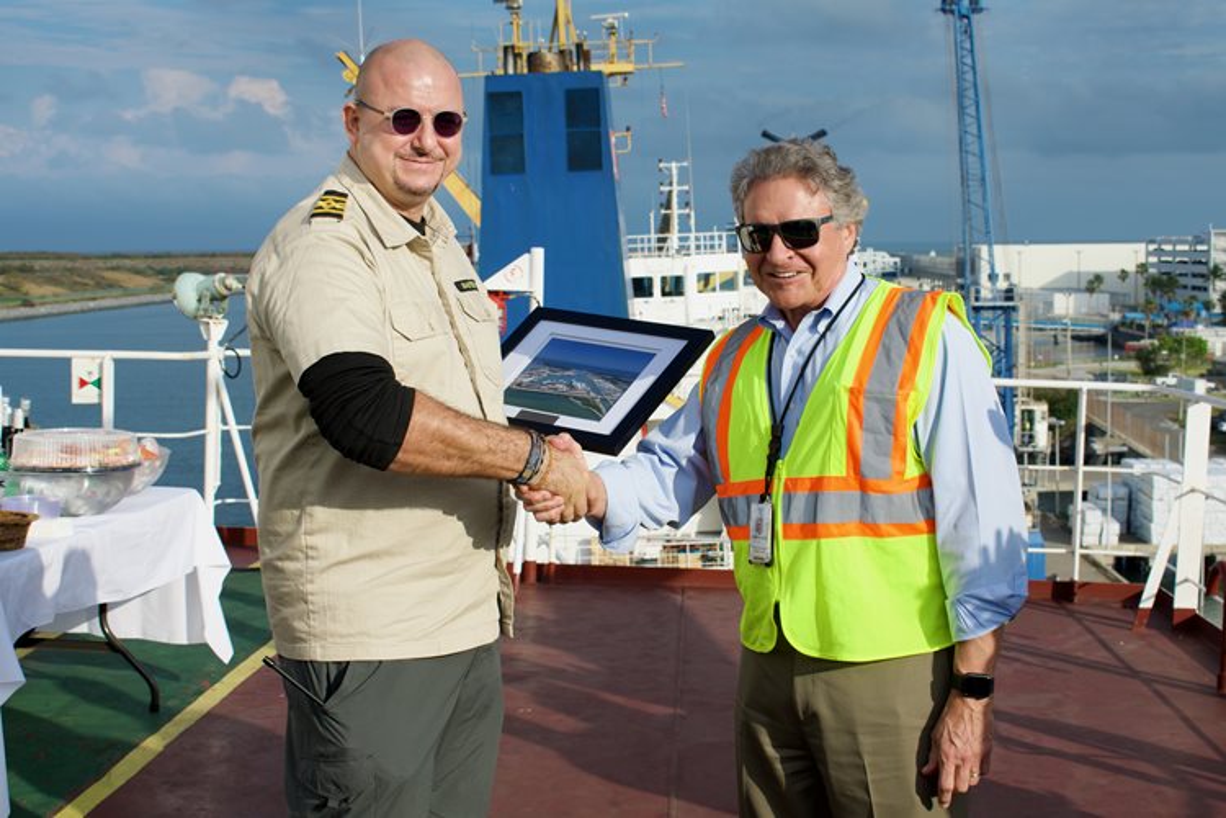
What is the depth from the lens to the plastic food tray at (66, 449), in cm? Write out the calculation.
Edges: (10, 450), (139, 450)
Real size parallel to the image plane ≈ 33.9 cm
Size in the image = 139 - 10 = 129 px
Focal length ≈ 1220 px
Distance = focal length · real size / size in the image = 1220 · 33.9 / 129 = 320.6 cm
